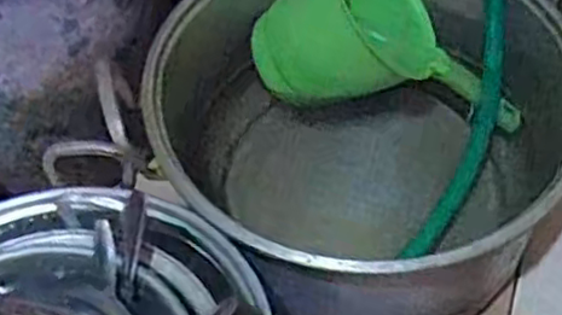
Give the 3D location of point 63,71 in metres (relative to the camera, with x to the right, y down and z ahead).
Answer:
(-0.185, -0.073, 0.698)

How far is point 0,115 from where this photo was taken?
2.359 feet

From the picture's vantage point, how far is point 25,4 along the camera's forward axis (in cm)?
62.1

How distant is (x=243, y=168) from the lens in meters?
0.804

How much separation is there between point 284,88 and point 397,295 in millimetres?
217

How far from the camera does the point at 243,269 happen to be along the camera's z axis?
590 mm

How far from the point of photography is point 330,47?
0.685 m

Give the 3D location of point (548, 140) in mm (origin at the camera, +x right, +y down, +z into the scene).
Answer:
(240, -15, 725)

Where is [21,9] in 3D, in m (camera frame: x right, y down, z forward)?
(-0.198, -0.114, 0.625)

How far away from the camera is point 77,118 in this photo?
73.8 cm

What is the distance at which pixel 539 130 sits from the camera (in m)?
0.723

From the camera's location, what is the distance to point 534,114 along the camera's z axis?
719 millimetres

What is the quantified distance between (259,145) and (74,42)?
0.676 ft

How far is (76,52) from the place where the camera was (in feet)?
2.265

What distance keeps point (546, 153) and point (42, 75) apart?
0.448 meters

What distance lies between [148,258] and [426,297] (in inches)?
8.82
